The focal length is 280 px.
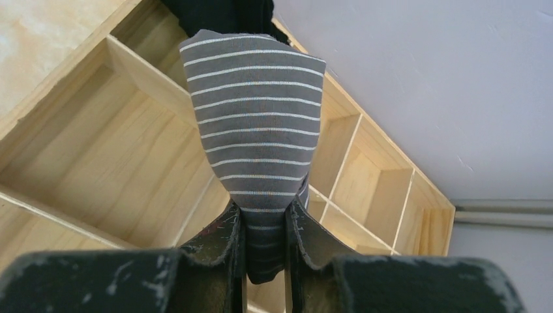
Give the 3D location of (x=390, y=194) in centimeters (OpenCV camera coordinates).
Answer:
(14.5, 4.6, 35.7)

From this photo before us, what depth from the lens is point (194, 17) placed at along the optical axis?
0.201 metres

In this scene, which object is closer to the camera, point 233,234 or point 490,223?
point 233,234

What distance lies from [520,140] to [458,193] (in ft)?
0.461

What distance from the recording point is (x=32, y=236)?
0.180 m

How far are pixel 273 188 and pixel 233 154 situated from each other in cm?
2.1

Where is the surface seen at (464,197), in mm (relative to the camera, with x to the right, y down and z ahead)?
(270, 57, 401)

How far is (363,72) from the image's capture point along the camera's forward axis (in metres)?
0.303

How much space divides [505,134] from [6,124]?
1.297 feet

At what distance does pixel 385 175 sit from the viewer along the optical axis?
0.380 metres

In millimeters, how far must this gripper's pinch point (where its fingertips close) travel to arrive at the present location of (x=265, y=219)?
38

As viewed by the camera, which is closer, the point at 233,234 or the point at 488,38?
the point at 233,234

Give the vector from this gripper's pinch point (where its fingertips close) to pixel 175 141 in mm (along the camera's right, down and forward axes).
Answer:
(-82, -35, 89)

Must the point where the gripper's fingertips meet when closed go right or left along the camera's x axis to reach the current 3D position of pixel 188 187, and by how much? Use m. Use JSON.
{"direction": "left", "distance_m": 0.071}

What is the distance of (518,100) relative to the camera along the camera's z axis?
245 millimetres

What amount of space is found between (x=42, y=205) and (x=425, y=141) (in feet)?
1.231

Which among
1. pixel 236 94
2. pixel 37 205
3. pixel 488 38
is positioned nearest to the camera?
pixel 236 94

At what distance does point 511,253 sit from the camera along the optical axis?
34.5 centimetres

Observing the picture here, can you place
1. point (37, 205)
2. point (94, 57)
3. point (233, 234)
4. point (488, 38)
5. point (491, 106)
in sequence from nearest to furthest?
point (233, 234) → point (37, 205) → point (94, 57) → point (488, 38) → point (491, 106)

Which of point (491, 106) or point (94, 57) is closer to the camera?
point (94, 57)

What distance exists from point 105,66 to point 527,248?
1.595 ft

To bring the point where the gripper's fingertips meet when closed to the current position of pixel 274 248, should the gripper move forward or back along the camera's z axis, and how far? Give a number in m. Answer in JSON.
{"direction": "back", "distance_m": 0.034}

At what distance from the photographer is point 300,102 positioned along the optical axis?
11.5cm

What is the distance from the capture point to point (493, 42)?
0.217 metres

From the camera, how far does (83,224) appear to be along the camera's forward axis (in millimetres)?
181

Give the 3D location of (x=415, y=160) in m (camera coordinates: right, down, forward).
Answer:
(0.189, 0.002, 0.382)
